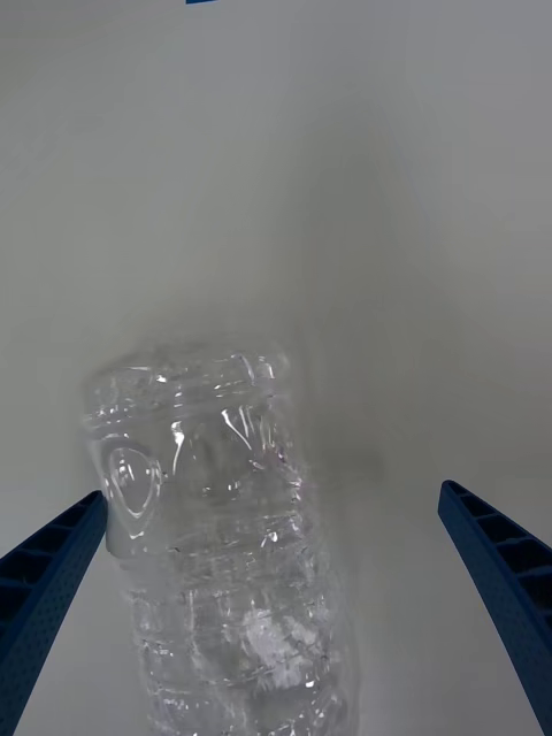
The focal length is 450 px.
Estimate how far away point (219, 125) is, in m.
0.175
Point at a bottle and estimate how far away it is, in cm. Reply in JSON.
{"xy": [212, 542], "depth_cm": 16.6}
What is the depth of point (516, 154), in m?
0.161
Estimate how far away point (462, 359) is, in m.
0.159
